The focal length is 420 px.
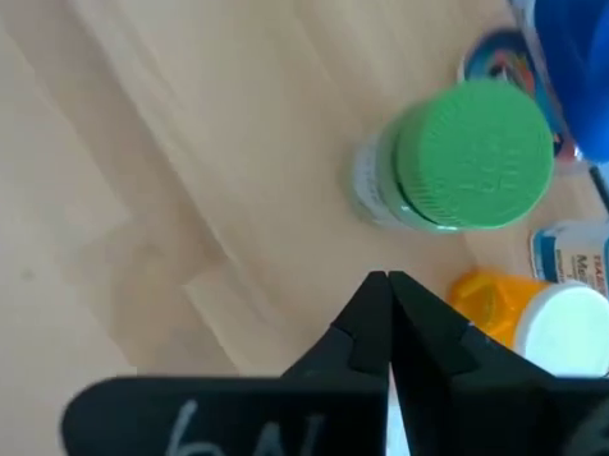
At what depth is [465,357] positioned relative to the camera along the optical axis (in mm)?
62

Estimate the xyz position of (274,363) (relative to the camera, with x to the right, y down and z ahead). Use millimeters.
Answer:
(-17, 81, 250)

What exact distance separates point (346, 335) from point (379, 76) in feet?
0.55

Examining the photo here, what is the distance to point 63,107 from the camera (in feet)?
0.76

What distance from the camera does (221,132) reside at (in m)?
0.20

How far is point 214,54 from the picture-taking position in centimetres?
19.7

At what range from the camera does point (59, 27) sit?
228 millimetres

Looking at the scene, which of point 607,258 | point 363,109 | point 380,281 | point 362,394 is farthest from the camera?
point 363,109

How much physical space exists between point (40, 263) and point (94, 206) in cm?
4.1

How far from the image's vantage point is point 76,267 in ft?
0.77

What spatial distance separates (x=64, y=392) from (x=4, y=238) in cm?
9.0

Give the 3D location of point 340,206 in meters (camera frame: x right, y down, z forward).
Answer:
(0.019, -0.011, 0.206)

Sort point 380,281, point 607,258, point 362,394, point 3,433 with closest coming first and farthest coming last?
1. point 362,394
2. point 380,281
3. point 607,258
4. point 3,433

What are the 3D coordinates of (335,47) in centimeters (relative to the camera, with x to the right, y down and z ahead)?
(1.6, -8.9, 20.2)

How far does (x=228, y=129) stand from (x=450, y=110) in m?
0.12

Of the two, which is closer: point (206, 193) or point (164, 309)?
point (206, 193)

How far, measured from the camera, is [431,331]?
0.234 feet

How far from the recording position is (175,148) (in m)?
0.20

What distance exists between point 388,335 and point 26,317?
232mm

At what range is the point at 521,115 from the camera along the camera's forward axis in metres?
0.11

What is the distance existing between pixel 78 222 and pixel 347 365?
217 millimetres

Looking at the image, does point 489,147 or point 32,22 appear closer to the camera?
point 489,147
